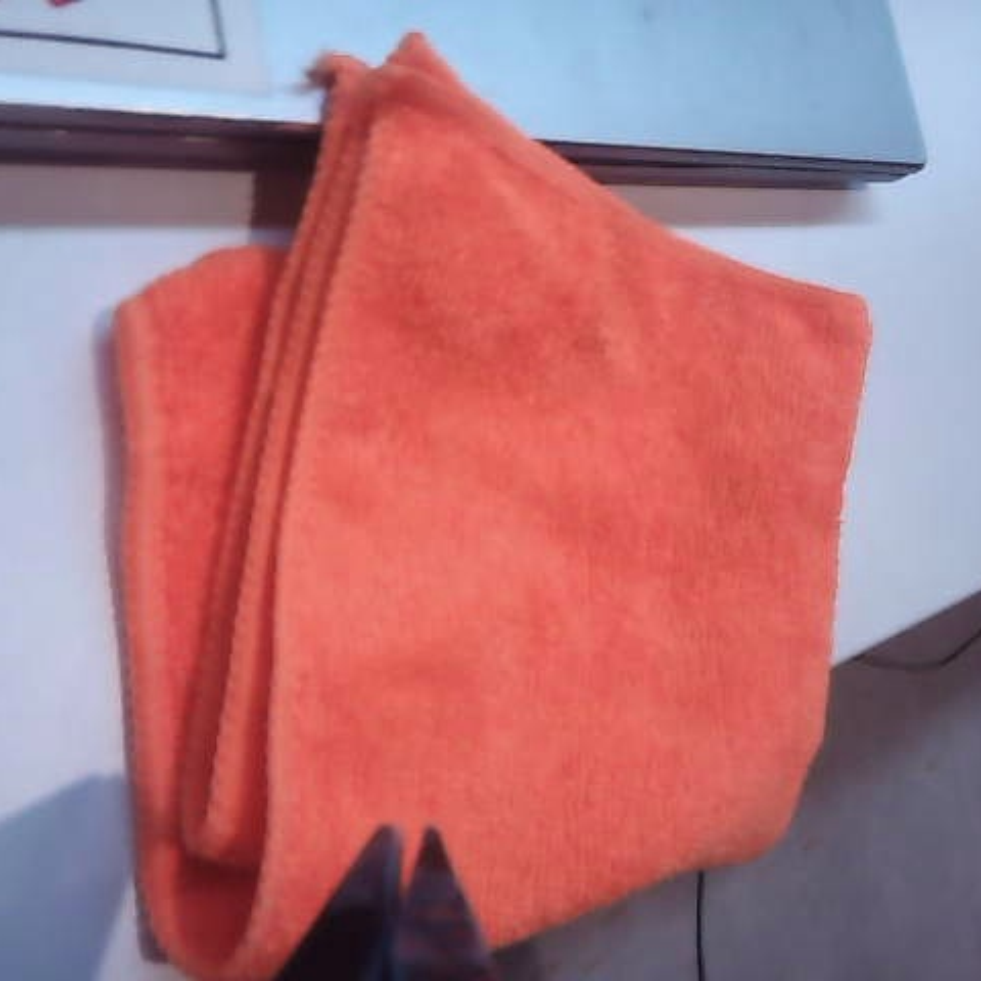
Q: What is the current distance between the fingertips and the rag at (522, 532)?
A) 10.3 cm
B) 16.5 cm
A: A
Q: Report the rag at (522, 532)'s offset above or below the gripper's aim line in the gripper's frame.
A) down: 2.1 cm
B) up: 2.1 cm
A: A
